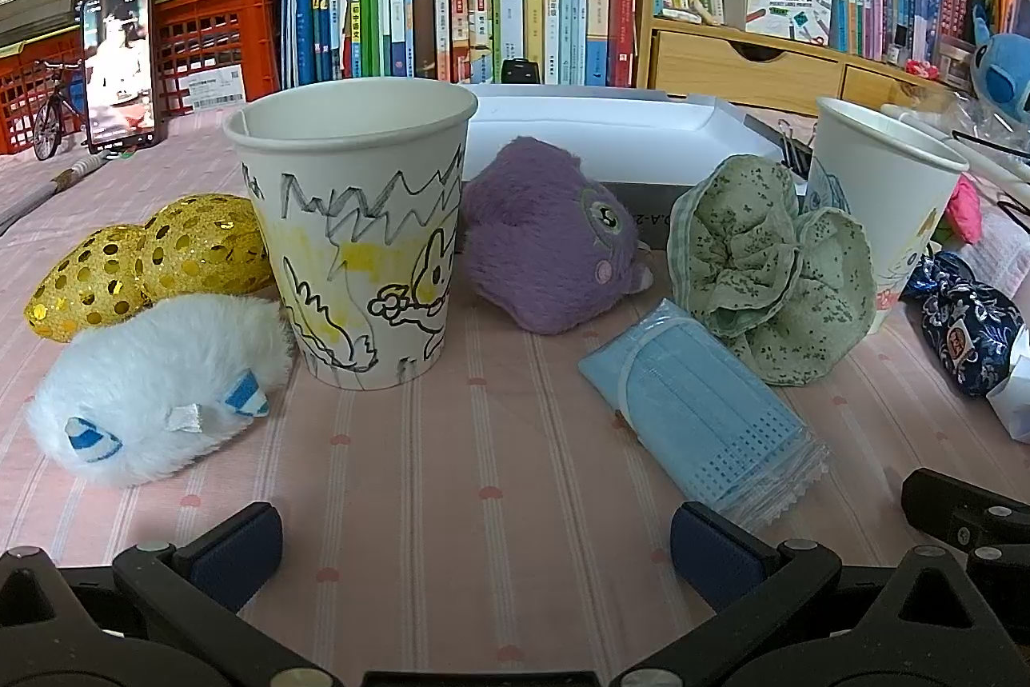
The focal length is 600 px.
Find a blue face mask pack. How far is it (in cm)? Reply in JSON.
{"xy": [708, 407], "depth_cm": 15.9}
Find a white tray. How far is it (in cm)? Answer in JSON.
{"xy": [604, 119], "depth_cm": 42.8}
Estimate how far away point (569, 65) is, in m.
0.568
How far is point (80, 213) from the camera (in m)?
0.324
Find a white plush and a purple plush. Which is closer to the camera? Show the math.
White plush: at (157, 391), depth: about 13.8 cm
Purple plush: at (548, 239), depth: about 20.7 cm
Compare the depths: 13.8 < 20.7
Closer to the camera: white plush
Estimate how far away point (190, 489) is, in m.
0.155
